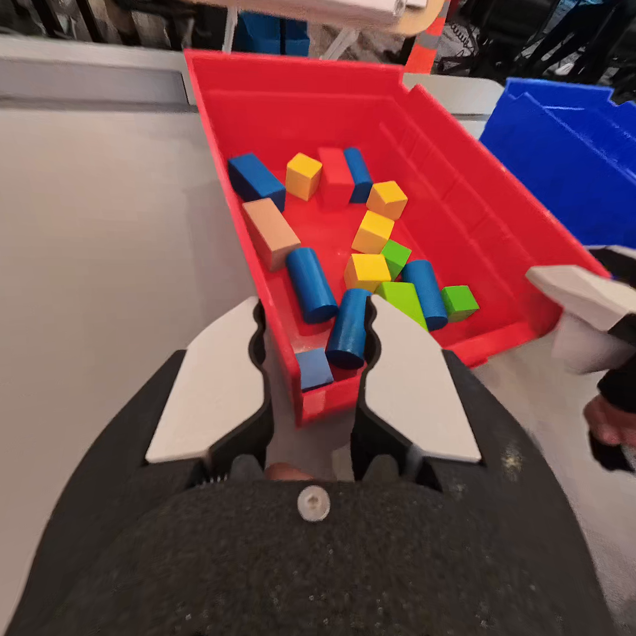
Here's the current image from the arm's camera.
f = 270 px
The spot at (20,289) closer than the spot at (363,484)? No
Let me know how far beyond the spot at (206,306) the spot at (81,25) sits along the viewing direction. Around 1.530 meters
please estimate depth for the spot at (481,6) Around 1.982 meters
How far is the spot at (5,525) from where the picture was taken? Around 0.140 meters
Compute the depth of the spot at (132,303) in camera coordinates. Around 0.211 meters
Distance of the spot at (5,525) relative to the spot at (206,306)? Around 0.160 meters
